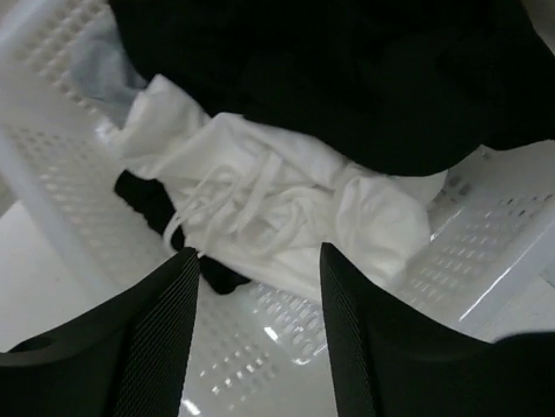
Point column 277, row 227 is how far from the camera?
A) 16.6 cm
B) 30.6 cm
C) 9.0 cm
B) 30.6 cm
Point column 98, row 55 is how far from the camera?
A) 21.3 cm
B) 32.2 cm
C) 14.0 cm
B) 32.2 cm
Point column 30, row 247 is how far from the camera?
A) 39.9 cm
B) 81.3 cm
A) 39.9 cm
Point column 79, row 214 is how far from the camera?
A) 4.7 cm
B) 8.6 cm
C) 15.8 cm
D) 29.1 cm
D) 29.1 cm
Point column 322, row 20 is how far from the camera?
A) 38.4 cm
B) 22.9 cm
B) 22.9 cm
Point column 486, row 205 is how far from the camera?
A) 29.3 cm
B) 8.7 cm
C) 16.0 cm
A) 29.3 cm
